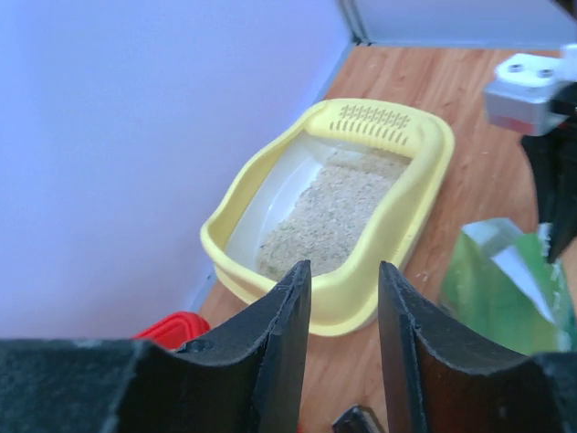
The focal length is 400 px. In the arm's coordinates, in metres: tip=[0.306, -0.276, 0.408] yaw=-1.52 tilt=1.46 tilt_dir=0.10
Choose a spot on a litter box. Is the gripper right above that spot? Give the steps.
Litter box: at (411, 215)
Going straight down, the gripper lands at: (472, 403)
Gap right in the picture ~ -0.033 m
Gap up in the picture ~ 0.212 m
Picture right, in the arm's axes = (cos(yaw), sin(yaw)) = (cos(-1.52), sin(-1.52)) = (0.051, -0.999)
Picture up, in the arm's axes = (-sin(yaw), cos(yaw)) = (0.999, 0.051)
Move = gap right * picture right + gap up * picture up = -0.033 * (0.051, -0.999) + 0.212 * (0.999, 0.051) = (0.210, 0.044) m
Target = tip + move = (0.306, -0.276) + (0.210, 0.044) = (0.516, -0.232) m
Length of the move = sqrt(0.210**2 + 0.044**2) = 0.215 m
Lined up (within 0.02 m)? 0.215 >= 0.02, so no
